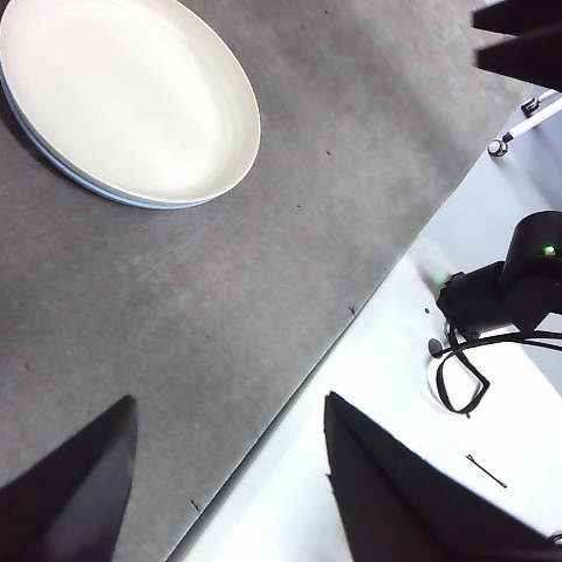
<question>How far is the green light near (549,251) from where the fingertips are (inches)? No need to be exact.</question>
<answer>17</answer>
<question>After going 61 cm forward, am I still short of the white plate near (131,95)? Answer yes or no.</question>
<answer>No.</answer>
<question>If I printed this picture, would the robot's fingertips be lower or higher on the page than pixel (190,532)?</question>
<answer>Higher.</answer>
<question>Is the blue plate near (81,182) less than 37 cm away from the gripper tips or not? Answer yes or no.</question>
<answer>Yes.</answer>
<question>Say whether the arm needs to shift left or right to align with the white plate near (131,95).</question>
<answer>left</answer>
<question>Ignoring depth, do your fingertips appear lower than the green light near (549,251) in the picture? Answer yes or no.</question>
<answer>Yes.</answer>
